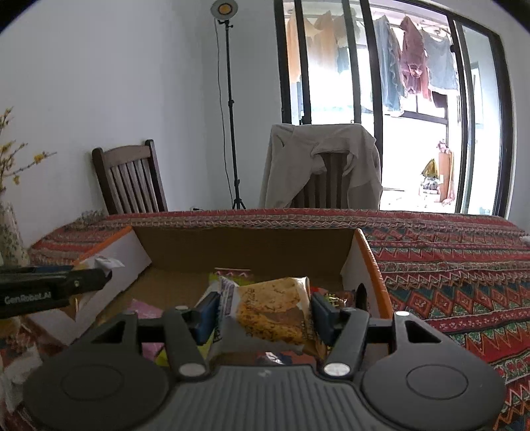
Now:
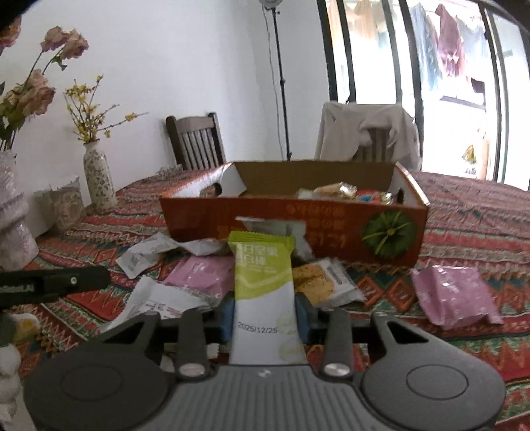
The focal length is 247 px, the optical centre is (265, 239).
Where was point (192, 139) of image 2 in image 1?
[123, 172]
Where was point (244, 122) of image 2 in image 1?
[188, 148]
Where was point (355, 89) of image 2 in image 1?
[310, 107]
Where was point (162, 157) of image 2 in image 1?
[87, 197]
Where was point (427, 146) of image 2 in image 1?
[386, 164]
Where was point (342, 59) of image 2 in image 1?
[298, 76]
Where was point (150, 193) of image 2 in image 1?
[62, 251]
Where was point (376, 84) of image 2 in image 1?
[333, 102]
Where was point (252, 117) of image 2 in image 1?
[198, 141]
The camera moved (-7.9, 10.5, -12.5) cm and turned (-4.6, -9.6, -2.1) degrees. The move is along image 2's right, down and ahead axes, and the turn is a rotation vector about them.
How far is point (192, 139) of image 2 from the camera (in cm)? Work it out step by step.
In image 1: (123, 172)
Lens distortion: too large to triangulate
Estimated depth: about 104.2 cm
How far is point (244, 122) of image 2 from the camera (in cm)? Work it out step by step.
In image 1: (188, 148)
Lens distortion: too large to triangulate
Estimated depth: about 164.0 cm
